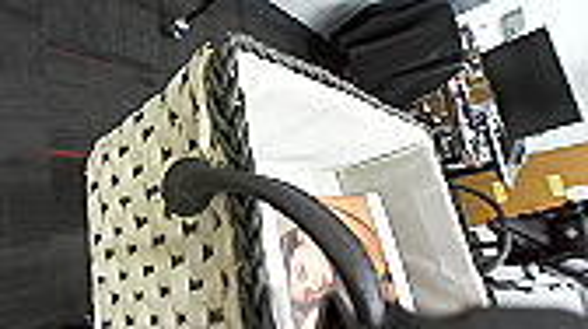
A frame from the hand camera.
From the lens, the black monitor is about 1.73 m away.
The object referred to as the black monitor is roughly 0.54 m long.
